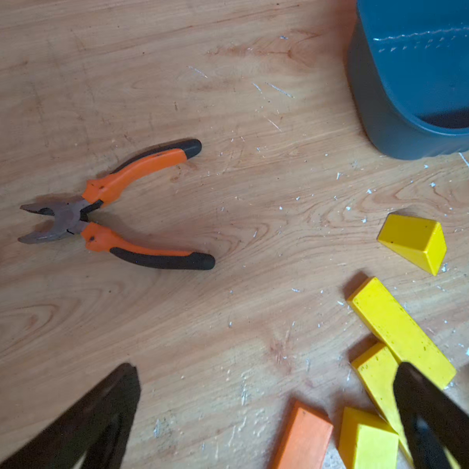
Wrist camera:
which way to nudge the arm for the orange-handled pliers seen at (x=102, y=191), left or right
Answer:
left
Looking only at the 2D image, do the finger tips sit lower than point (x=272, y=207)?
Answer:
yes
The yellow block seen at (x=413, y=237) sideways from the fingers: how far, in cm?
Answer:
right: 12.5
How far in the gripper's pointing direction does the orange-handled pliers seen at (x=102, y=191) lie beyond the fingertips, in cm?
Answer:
14.6
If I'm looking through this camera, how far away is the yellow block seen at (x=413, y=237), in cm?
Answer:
22.1
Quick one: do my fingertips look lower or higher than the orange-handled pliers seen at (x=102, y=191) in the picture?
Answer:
lower
